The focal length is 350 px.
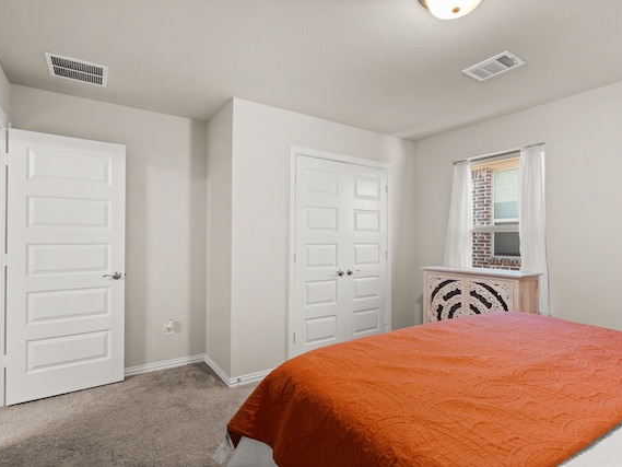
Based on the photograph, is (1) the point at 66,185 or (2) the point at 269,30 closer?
(2) the point at 269,30

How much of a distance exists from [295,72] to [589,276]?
115 inches

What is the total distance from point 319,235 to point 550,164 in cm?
221

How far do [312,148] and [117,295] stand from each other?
2.31 m

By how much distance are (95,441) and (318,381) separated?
5.73 ft

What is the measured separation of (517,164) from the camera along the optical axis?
3.63 m

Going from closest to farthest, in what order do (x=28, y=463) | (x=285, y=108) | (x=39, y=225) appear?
1. (x=28, y=463)
2. (x=39, y=225)
3. (x=285, y=108)

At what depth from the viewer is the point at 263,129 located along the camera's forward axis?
10.6 feet

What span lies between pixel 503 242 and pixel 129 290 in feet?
12.6

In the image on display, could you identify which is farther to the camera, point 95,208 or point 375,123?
point 375,123

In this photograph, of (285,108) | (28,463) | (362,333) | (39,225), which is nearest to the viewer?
(28,463)

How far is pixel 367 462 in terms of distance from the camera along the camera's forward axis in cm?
94

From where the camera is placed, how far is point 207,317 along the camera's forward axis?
364 centimetres

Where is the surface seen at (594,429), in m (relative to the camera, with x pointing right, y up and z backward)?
(0.79, -0.55, -0.99)

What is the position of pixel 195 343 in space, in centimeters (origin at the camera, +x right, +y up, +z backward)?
(-122, -116, -359)

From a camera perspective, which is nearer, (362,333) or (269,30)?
(269,30)

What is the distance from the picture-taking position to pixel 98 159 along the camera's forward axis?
9.70 feet

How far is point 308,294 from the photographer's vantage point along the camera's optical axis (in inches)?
138

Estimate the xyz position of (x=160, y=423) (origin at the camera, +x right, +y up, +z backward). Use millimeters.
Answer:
(-1037, -1305, -2338)

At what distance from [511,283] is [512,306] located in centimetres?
19

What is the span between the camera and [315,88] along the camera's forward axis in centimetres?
289

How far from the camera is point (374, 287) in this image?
404 centimetres

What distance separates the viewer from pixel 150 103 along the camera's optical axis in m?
3.19
